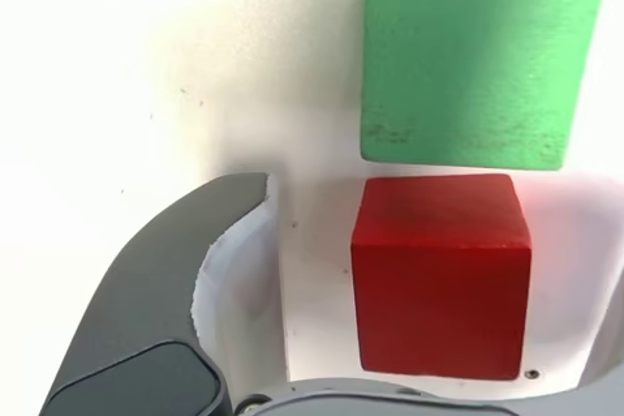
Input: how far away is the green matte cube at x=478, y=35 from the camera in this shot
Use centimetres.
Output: 9.2 centimetres
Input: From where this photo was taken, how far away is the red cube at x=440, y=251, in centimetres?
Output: 11.6 centimetres
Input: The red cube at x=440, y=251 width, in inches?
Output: 1.6 inches
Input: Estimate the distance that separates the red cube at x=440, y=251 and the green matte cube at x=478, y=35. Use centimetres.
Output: 4.7 centimetres
